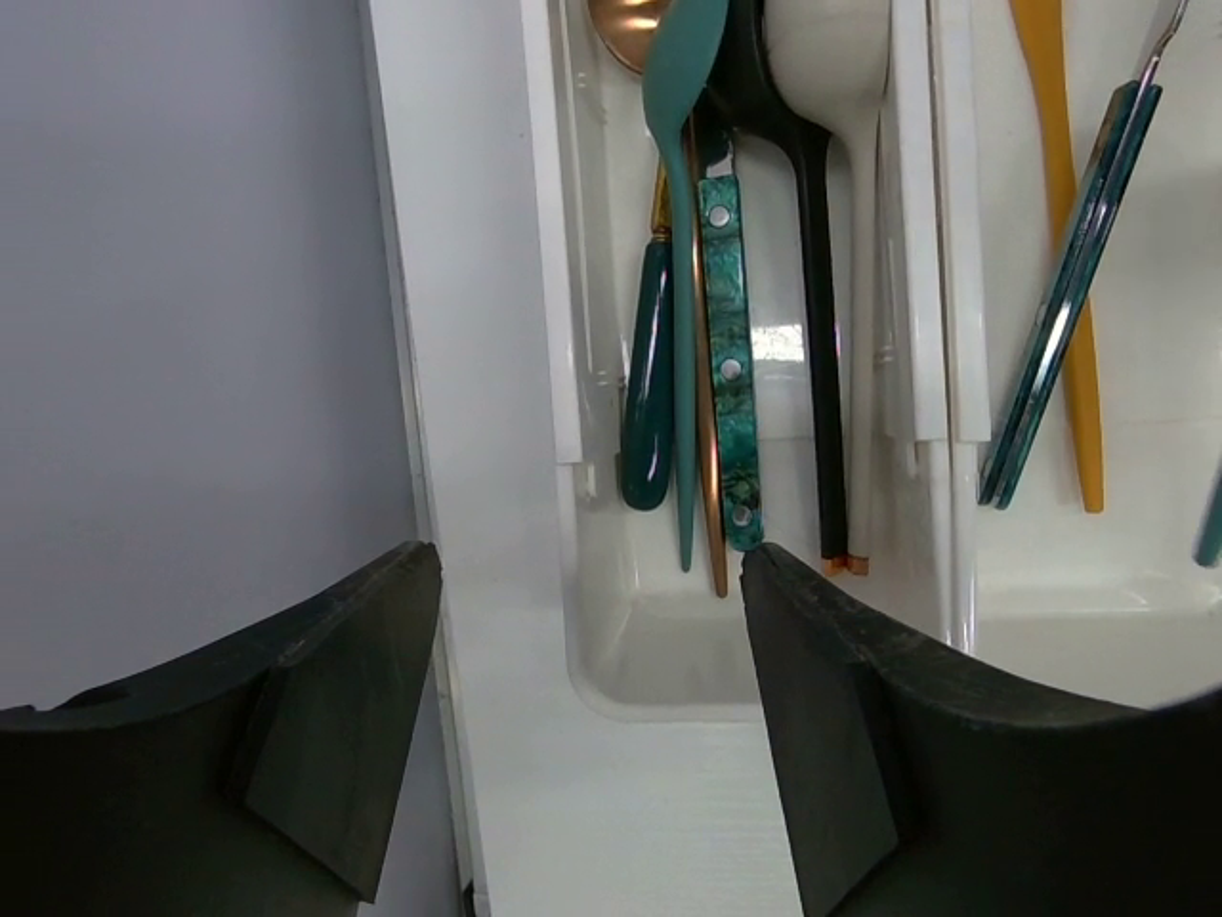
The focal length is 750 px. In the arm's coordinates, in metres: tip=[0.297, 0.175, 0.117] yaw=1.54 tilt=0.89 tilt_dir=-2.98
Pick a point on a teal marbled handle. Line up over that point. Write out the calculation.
Teal marbled handle: at (718, 191)
Where the gripper would land: (670, 511)
Offset right in the image ≈ 0.018 m
Offset up in the image ≈ 0.099 m
Image right, in the arm's axes = (cos(yaw), sin(yaw)) = (cos(1.54), sin(1.54)) = (0.031, 1.000)
Image up, in the arm's axes = (-sin(yaw), cos(yaw)) = (-1.000, 0.031)
Move = offset right × image right + offset up × image up = 0.018 × (0.031, 1.000) + 0.099 × (-1.000, 0.031) = (-0.098, 0.021) m
Goal = tip + move = (0.297, 0.175) + (-0.098, 0.021) = (0.199, 0.196) m
Distance to move = √((-0.098)² + 0.021²) = 0.100 m
Lined up before the move (within 0.02 m)? 0.100 ≥ 0.02, so no
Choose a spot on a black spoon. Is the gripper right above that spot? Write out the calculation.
Black spoon: at (745, 90)
Where the gripper would land: (670, 511)
Offset right in the image ≈ 0.027 m
Offset up in the image ≈ 0.116 m
Image right, in the arm's axes = (cos(yaw), sin(yaw)) = (cos(1.54), sin(1.54)) = (0.031, 1.000)
Image up, in the arm's axes = (-sin(yaw), cos(yaw)) = (-1.000, 0.031)
Move = offset right × image right + offset up × image up = 0.027 × (0.031, 1.000) + 0.116 × (-1.000, 0.031) = (-0.115, 0.031) m
Goal = tip + move = (0.297, 0.175) + (-0.115, 0.031) = (0.182, 0.206) m
Distance to move = √((-0.115)² + 0.031²) = 0.119 m
Lined up (within 0.02 m)? 0.119 ≥ 0.02, so no
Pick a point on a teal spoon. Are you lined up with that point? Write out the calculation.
Teal spoon: at (684, 46)
Where the gripper would land: (670, 511)
Offset right in the image ≈ 0.012 m
Offset up in the image ≈ 0.128 m
Image right, in the arm's axes = (cos(yaw), sin(yaw)) = (cos(1.54), sin(1.54)) = (0.031, 1.000)
Image up, in the arm's axes = (-sin(yaw), cos(yaw)) = (-1.000, 0.031)
Move = offset right × image right + offset up × image up = 0.012 × (0.031, 1.000) + 0.128 × (-1.000, 0.031) = (-0.128, 0.016) m
Goal = tip + move = (0.297, 0.175) + (-0.128, 0.016) = (0.169, 0.191) m
Distance to move = √((-0.128)² + 0.016²) = 0.129 m
Lined up (within 0.02 m)? 0.129 ≥ 0.02, so no
